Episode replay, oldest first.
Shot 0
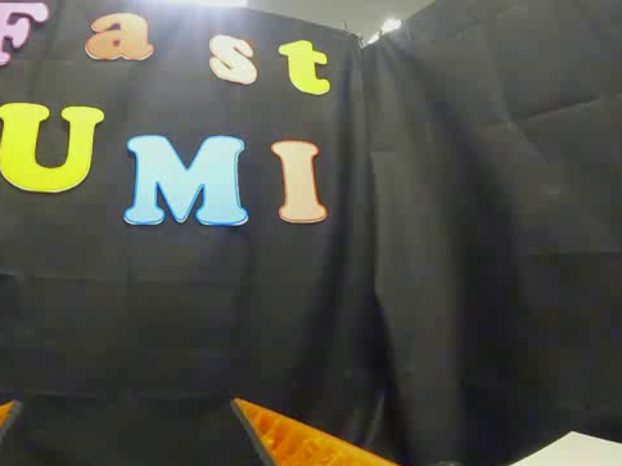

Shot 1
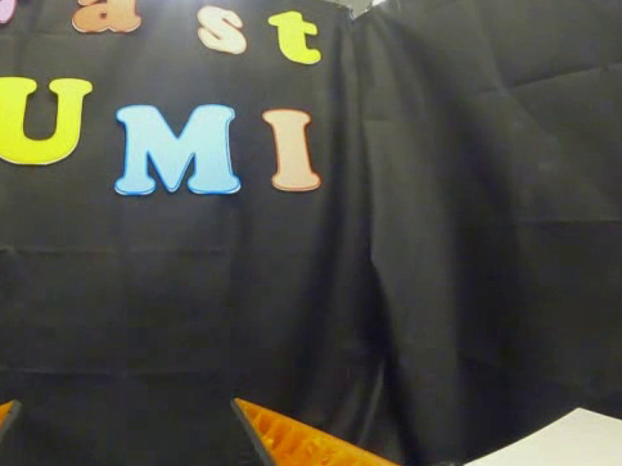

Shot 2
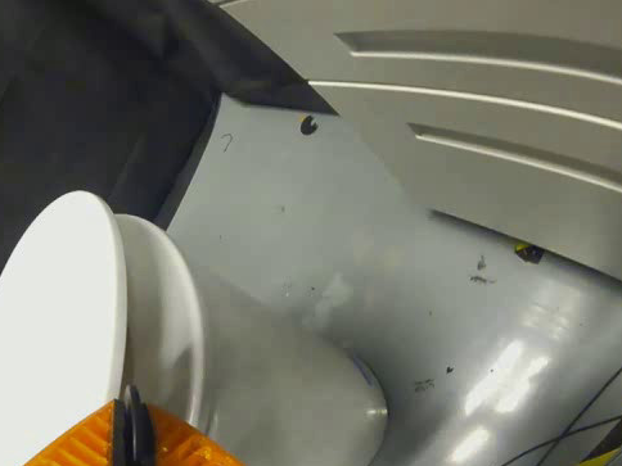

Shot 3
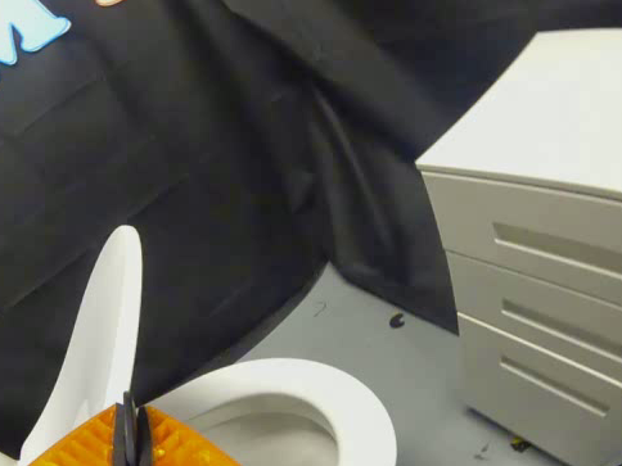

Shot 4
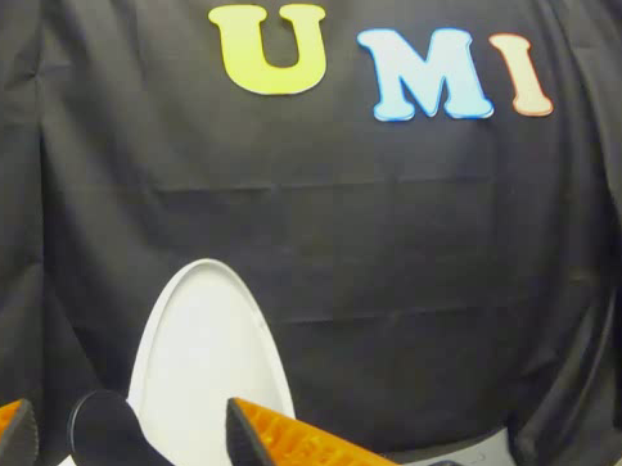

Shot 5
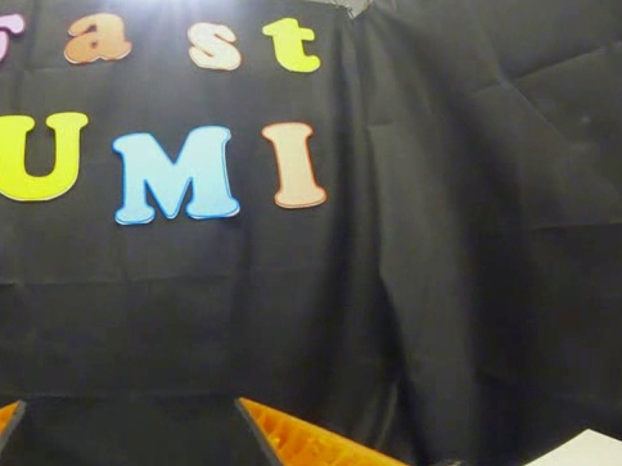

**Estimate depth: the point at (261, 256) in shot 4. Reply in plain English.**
I'd estimate 1.09 m.

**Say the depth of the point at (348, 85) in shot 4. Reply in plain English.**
1.11 m, roughly.

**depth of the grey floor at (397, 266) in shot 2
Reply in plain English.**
Close to 0.70 m.

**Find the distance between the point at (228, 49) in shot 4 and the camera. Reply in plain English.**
About 1.04 m.

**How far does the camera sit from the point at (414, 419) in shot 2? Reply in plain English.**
Roughly 0.57 m.

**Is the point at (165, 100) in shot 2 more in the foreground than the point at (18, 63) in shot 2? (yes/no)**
no

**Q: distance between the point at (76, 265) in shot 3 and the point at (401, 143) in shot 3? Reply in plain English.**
About 0.93 m, straight-line.

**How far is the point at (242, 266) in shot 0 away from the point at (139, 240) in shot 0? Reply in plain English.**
Best guess: 0.32 m.

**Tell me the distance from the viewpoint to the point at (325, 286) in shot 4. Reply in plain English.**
Maybe 1.13 m.

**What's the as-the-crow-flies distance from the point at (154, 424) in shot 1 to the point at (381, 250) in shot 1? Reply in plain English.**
My estimate is 0.89 m.

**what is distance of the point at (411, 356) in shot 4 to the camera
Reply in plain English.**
Looks like 1.19 m.

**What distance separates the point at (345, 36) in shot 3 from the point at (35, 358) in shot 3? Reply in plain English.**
The distance is about 1.27 m.

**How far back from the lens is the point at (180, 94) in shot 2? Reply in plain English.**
Somewhere near 1.18 m.

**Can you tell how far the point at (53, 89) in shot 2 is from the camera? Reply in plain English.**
I'd estimate 0.89 m.

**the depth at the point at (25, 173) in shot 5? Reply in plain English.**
The camera is 1.00 m from the point at (25, 173) in shot 5.

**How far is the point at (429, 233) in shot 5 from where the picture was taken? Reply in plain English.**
1.12 m from the camera.

